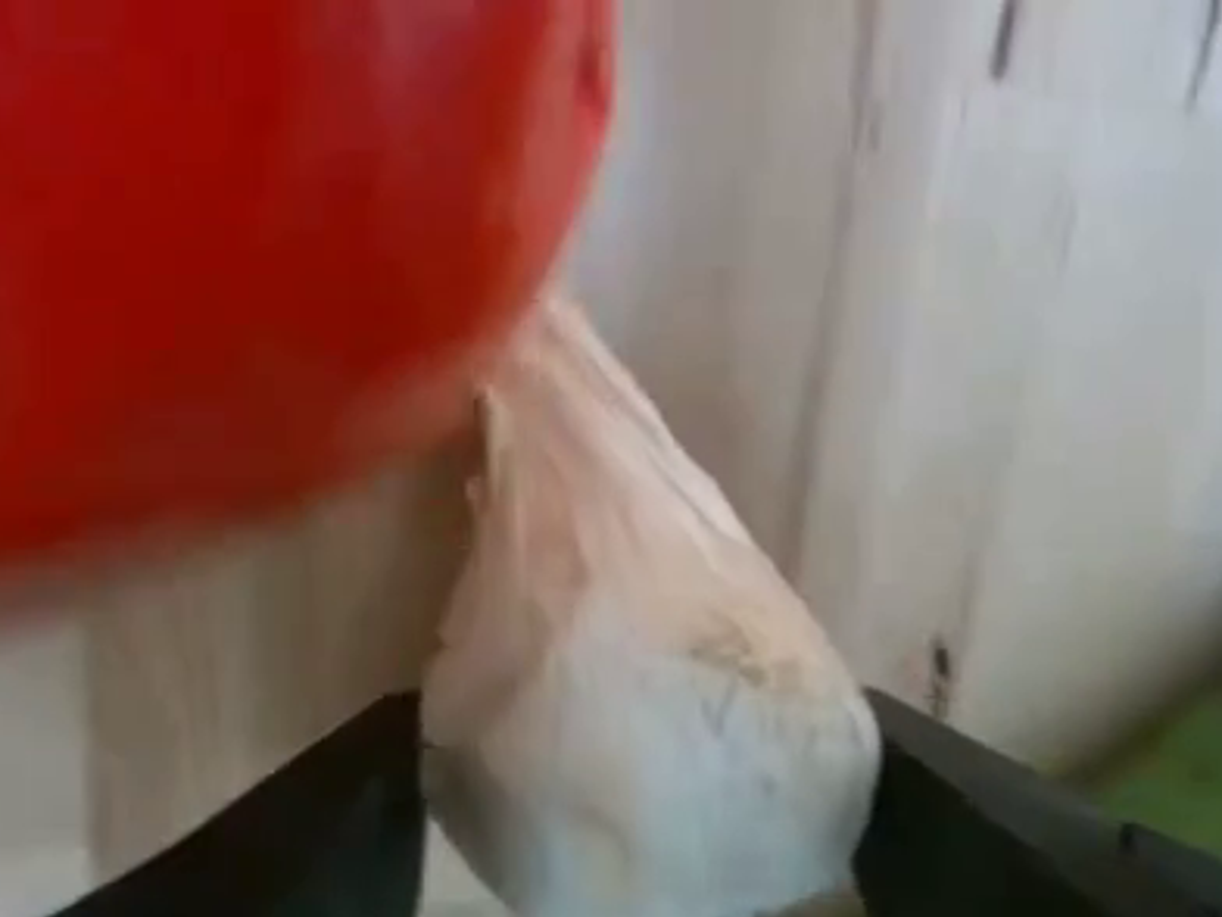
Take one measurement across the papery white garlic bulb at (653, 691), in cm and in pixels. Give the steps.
True size ≈ 3.8 cm
Endpoints: (456, 847), (787, 587)
Size in the image = √((787 - 456)² + (847 - 587)²) = 421 px
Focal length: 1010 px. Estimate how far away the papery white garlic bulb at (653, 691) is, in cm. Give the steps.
Distance from the camera = focal length × true size / size in the image = 1010 × 3.8 / 421 = 9.1 cm
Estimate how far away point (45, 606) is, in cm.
9.9
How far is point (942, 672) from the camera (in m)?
0.130
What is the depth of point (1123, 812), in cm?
12.2
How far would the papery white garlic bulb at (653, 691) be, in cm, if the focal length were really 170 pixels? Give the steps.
Distance from the camera = focal length × true size / size in the image = 170 × 3.8 / 421 = 1.5 cm
